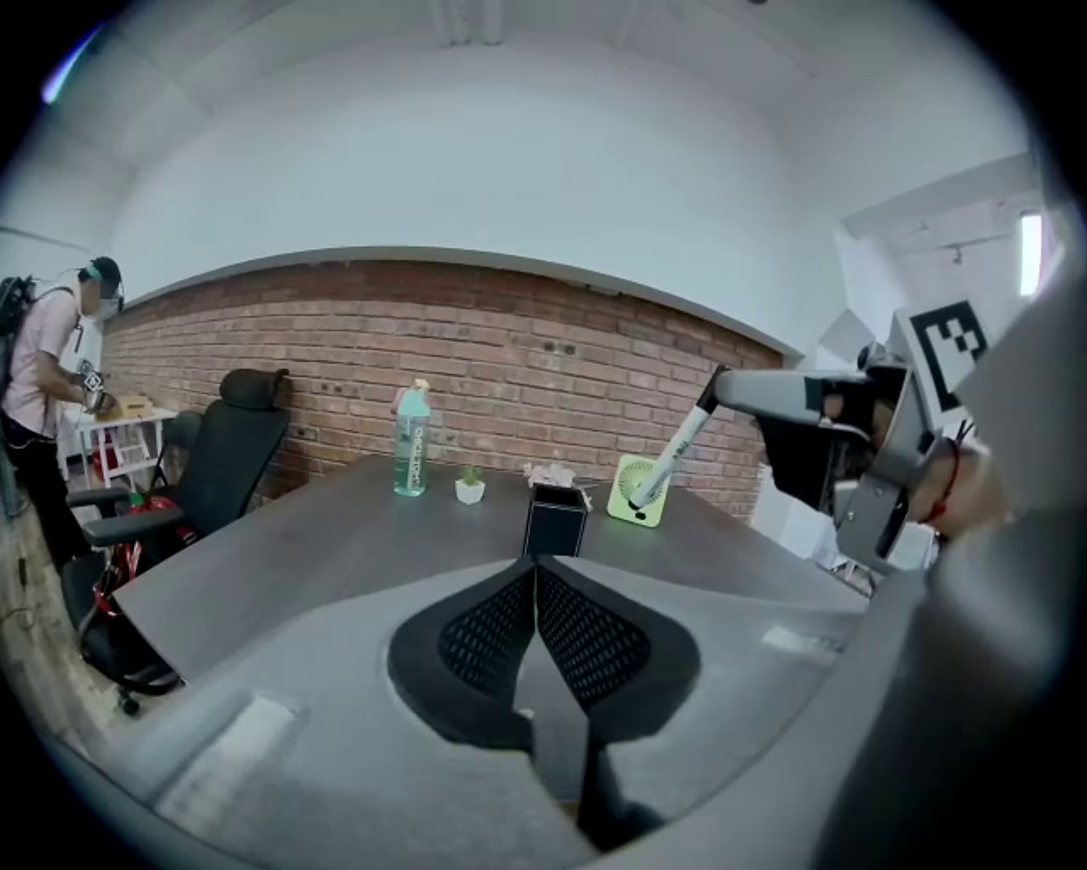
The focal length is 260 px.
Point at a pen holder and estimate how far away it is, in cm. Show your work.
Location: (557, 519)
Edge pixels: (527, 518), (585, 527)
Span in the image = √((585 - 527)² + (527 - 518)²) = 59 px
Actual span ≈ 9.1 cm
Depth = focal length × actual span / span in the image = 260 × 9.1 / 59 = 40.1 cm
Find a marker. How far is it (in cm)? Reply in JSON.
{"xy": [671, 454], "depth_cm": 19.6}
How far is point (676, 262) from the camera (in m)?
0.72
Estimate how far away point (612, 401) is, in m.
0.91
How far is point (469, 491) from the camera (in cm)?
58.3
